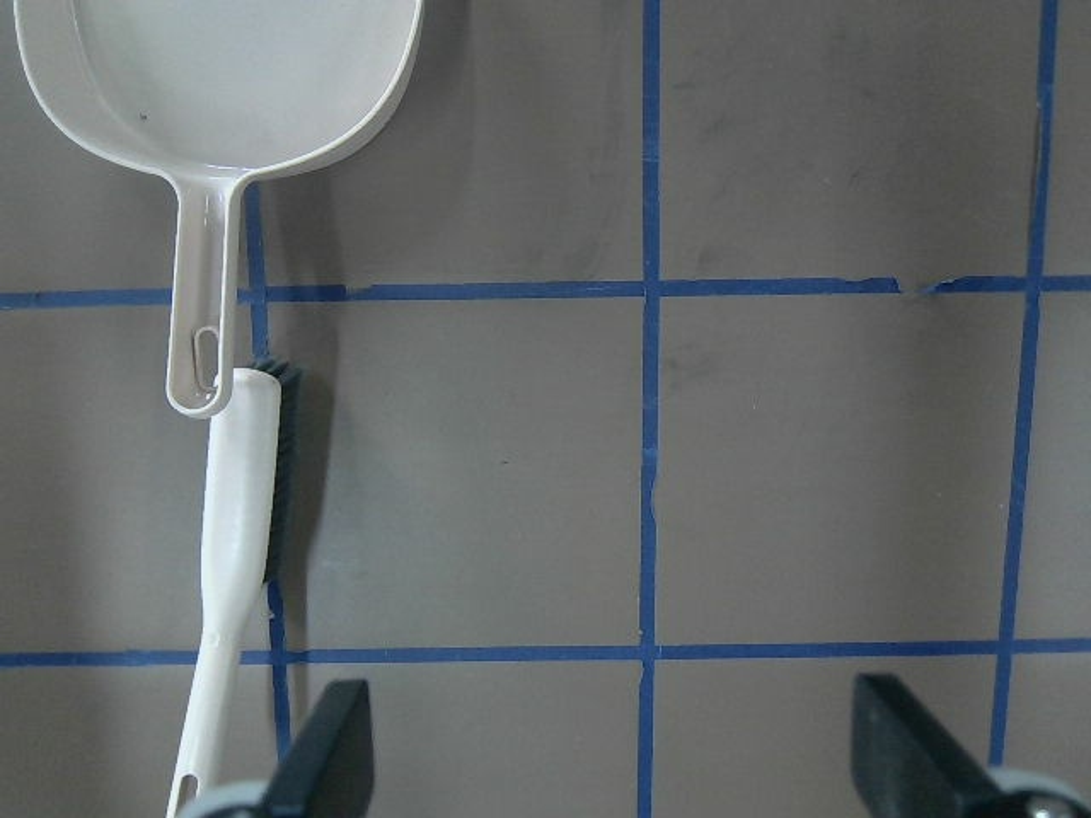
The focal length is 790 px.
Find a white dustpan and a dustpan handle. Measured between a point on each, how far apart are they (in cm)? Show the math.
White dustpan: pixel (207, 94), depth ≈ 47.0 cm
Dustpan handle: pixel (207, 247), depth ≈ 41.6 cm
Difference in the image plane ≈ 10.6 cm
Depth difference = 47.0 − 41.6 = 5.4 cm
Distance = √(difference in the image plane² + depth difference²) = √(10.6² + 5.4²) = 11.9 cm
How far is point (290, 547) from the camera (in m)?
0.512
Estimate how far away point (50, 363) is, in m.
0.495
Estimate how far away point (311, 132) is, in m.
0.473
